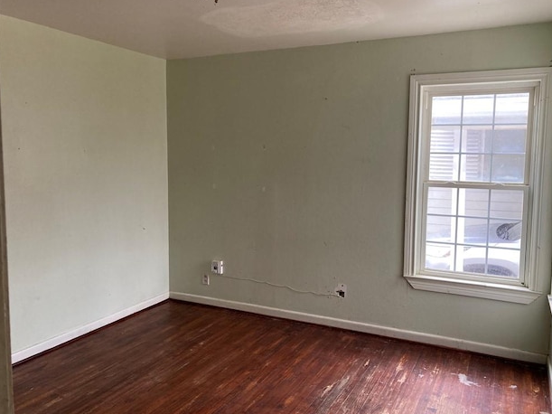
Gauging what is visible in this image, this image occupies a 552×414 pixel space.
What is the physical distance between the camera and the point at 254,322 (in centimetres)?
408

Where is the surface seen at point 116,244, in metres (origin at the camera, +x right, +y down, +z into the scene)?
(-1.40, 0.33, 4.02)

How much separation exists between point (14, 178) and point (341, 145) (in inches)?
95.5

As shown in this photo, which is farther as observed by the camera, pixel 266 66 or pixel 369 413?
pixel 266 66

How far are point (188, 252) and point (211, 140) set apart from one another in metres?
1.14

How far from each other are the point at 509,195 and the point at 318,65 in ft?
5.91

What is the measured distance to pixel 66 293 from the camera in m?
3.58

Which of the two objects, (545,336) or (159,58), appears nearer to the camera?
(545,336)

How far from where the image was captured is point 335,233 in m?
3.88

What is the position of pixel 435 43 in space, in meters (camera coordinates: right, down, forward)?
(1.19, -1.21, 3.40)

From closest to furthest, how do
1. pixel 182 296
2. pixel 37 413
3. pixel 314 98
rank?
pixel 37 413
pixel 314 98
pixel 182 296

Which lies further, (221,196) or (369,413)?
(221,196)

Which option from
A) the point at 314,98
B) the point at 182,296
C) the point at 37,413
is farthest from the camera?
the point at 182,296

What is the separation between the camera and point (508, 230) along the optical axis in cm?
335

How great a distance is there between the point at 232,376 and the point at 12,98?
2.38 meters

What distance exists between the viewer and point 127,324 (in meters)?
4.00

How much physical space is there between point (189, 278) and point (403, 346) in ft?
7.07

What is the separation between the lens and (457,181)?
3.48 meters

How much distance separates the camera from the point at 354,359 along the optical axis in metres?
3.33

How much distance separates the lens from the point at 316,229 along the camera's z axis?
396cm

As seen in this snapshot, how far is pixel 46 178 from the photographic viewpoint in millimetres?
3357

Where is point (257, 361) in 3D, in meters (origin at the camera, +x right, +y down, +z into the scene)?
(-0.13, 1.10, 3.29)

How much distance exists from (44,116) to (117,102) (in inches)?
29.1
